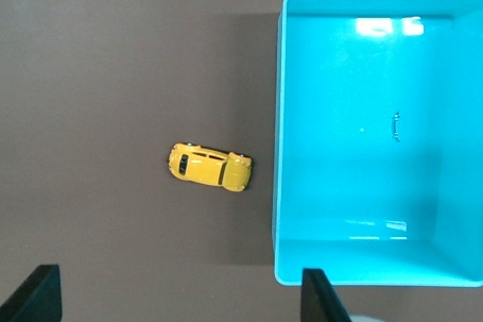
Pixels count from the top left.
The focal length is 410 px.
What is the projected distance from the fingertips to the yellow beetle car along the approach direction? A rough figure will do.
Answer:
346 millimeters
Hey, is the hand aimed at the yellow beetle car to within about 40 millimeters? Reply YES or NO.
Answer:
YES
